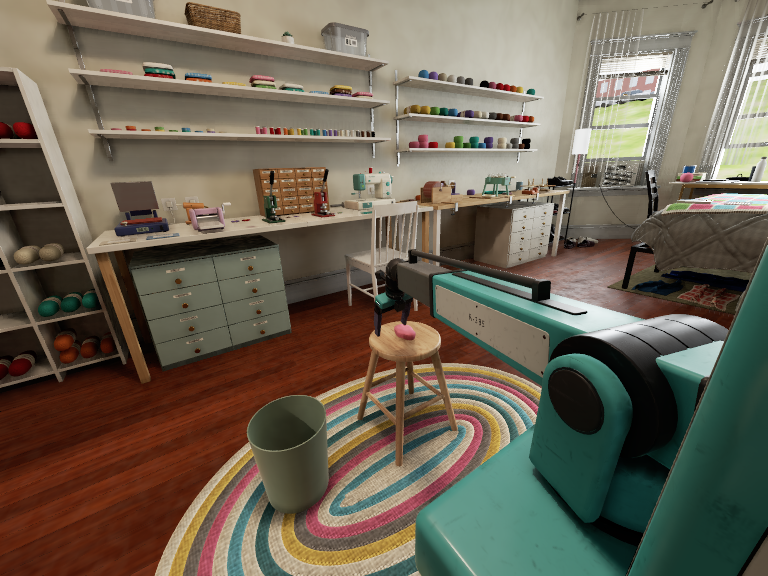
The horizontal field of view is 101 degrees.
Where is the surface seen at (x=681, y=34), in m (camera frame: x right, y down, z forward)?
(3.665, -3.123, 3.898)

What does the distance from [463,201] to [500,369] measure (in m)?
1.708

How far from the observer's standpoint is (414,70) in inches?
116.02

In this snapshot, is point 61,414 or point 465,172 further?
point 465,172

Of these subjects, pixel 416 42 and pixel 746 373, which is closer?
pixel 746 373

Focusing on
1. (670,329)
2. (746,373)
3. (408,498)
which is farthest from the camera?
(408,498)

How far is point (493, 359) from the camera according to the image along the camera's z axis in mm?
1911

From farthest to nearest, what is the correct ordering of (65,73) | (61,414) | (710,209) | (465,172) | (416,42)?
(465,172) > (416,42) > (710,209) > (65,73) > (61,414)

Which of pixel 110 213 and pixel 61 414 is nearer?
pixel 61 414

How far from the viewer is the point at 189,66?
6.727ft

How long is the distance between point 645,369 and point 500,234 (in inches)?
140.14

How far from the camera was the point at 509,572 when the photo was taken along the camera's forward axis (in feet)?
0.914

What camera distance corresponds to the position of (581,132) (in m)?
3.989

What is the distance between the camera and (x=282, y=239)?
8.802ft

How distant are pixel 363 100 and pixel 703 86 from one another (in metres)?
4.648

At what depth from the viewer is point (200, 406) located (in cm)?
161.2

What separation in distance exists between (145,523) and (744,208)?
12.526ft

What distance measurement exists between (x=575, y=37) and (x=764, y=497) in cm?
565.5

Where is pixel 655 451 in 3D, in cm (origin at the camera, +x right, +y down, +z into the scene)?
(23.4, 14.1, 27.2)

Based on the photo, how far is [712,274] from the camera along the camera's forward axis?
9.863ft

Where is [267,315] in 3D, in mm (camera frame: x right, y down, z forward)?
(-801, 189, 2175)

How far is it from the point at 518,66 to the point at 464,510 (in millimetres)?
4600

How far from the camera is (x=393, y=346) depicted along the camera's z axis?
1.224 m
